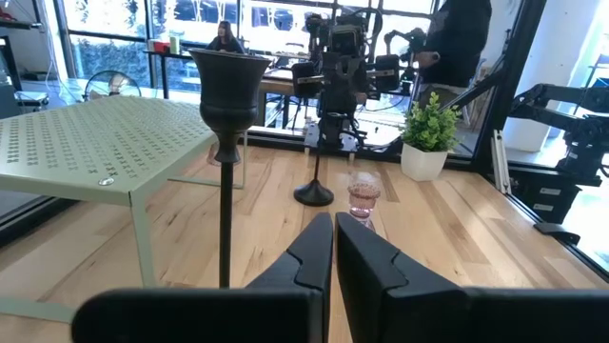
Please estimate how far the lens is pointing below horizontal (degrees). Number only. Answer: 22
